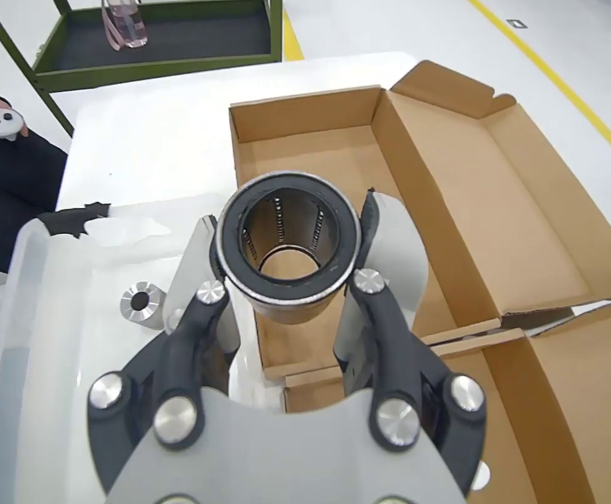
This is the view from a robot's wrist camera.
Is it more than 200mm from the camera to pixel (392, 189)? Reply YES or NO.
YES
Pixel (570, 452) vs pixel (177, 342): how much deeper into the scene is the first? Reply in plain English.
Pixel (570, 452) is farther from the camera than pixel (177, 342) by 154mm.
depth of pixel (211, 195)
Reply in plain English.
Measured from the camera, pixel (211, 195) is 272mm away.
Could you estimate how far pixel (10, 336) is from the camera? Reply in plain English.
By my estimate, pixel (10, 336) is 230mm from the camera.
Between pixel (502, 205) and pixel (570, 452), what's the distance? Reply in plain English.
The straight-line distance between pixel (502, 205) and pixel (570, 452) is 247mm.
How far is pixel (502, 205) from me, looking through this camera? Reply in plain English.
From the viewpoint of this photo, pixel (502, 205) is 349mm away.
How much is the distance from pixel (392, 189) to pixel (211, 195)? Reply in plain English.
Pixel (211, 195) lies at a distance from pixel (392, 189) of about 235mm.
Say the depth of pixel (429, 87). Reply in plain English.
The estimated depth of pixel (429, 87) from the camera is 379mm.
